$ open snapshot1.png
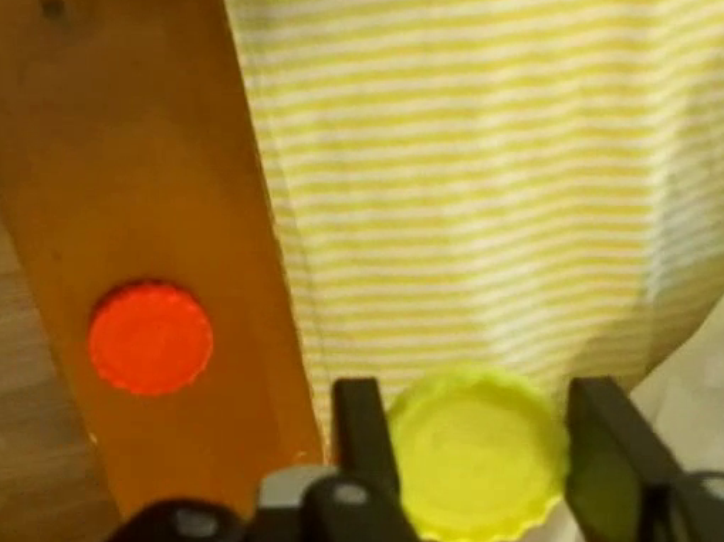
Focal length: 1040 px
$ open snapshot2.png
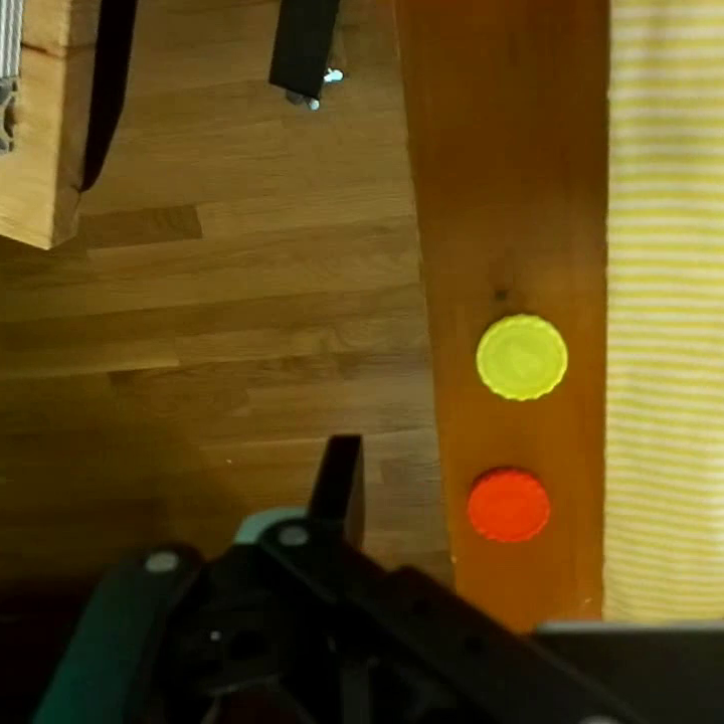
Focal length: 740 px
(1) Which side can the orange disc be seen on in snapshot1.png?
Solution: left
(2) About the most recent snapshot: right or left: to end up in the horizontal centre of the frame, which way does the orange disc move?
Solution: left
